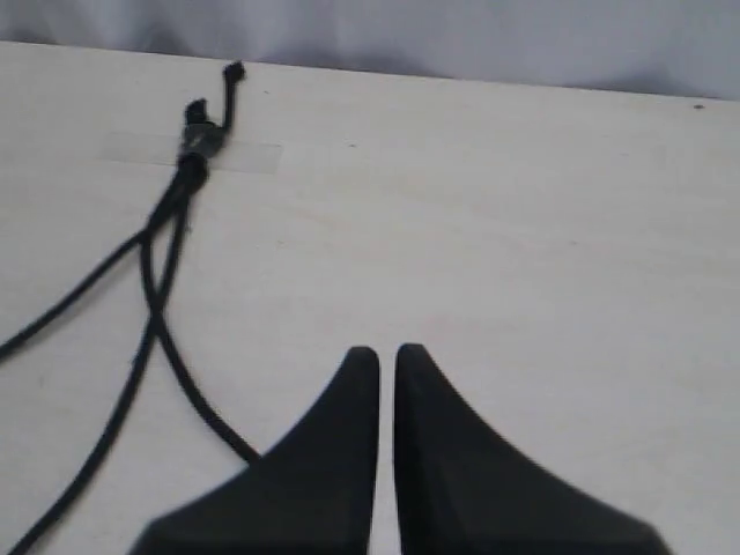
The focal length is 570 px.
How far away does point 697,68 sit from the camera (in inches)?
18.08

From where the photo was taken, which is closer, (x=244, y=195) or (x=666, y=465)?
(x=666, y=465)

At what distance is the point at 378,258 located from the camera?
383 mm

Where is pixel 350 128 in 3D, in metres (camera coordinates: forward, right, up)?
(0.459, -0.014, 0.102)

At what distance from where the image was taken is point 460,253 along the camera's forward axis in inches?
15.11

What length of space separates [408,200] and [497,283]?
91 millimetres

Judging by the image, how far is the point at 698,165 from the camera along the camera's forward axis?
0.428 meters

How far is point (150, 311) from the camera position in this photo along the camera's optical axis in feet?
1.178

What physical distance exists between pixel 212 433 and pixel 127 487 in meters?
0.048

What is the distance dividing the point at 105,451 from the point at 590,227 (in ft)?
1.087

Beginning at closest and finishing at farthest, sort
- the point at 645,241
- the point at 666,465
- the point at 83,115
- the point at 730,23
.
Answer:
the point at 666,465 < the point at 645,241 < the point at 730,23 < the point at 83,115

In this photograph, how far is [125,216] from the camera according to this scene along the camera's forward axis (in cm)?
40.8

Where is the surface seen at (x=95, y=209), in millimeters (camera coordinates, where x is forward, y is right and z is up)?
(413, -196, 32)

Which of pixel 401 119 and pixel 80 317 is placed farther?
pixel 401 119

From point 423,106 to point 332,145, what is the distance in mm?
86

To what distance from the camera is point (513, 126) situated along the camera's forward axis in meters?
0.457

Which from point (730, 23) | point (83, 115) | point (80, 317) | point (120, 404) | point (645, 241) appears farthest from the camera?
point (83, 115)

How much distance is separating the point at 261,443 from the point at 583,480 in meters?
0.170

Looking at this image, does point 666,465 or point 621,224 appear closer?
point 666,465

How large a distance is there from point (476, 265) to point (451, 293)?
0.094ft

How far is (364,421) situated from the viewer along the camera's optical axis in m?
0.084

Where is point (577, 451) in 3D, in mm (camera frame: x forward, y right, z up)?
(306, 111, -105)

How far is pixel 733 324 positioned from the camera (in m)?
0.350
